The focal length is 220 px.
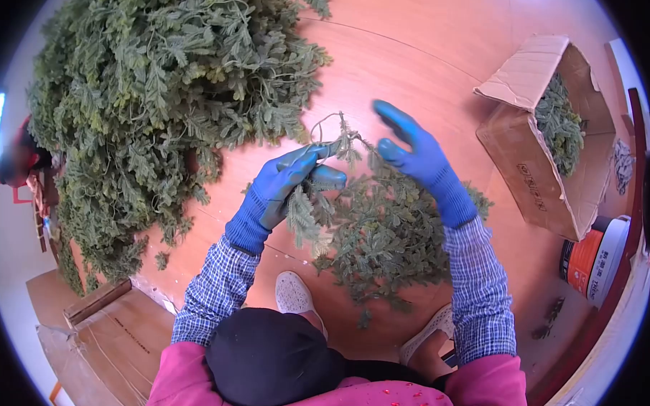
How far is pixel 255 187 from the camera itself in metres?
0.283

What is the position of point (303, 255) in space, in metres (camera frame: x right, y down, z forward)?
(-0.052, 0.126, 0.527)

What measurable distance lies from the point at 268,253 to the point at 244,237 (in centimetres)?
27.5

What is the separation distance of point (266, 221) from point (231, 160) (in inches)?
12.40

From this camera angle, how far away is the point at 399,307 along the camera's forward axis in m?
0.506

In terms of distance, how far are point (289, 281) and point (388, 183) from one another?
0.327 meters

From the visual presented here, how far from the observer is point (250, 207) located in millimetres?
280

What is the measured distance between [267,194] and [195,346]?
224 millimetres

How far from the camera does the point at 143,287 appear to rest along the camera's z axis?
0.699 metres

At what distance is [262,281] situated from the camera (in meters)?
0.567

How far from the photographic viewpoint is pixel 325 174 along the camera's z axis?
0.982ft

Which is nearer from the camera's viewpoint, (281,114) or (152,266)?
(281,114)

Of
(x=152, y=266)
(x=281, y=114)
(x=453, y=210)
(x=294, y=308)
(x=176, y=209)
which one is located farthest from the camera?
(x=152, y=266)

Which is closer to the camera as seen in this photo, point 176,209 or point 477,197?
point 477,197

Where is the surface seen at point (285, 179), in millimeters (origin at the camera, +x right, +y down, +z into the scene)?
(-49, -29, 269)

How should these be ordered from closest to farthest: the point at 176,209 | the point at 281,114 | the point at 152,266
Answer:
the point at 281,114 < the point at 176,209 < the point at 152,266

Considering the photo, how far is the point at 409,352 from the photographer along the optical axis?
46.6 centimetres

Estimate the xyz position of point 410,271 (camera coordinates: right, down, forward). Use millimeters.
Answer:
(176, 141, 418)

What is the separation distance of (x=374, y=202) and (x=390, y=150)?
23.0 centimetres

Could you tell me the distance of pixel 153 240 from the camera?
631mm

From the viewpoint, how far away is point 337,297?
0.523 meters

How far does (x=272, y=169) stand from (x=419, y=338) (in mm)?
560

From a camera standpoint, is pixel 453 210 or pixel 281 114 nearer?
pixel 453 210
